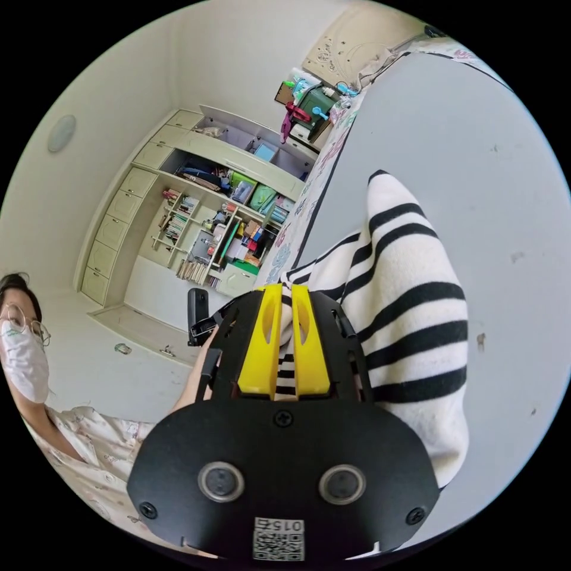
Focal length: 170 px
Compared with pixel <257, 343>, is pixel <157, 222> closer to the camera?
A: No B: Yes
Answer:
A
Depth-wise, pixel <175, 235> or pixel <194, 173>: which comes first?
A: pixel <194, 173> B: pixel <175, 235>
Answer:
A
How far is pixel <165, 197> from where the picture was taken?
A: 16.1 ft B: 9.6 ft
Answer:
B
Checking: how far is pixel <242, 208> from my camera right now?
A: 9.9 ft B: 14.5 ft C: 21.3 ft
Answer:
A
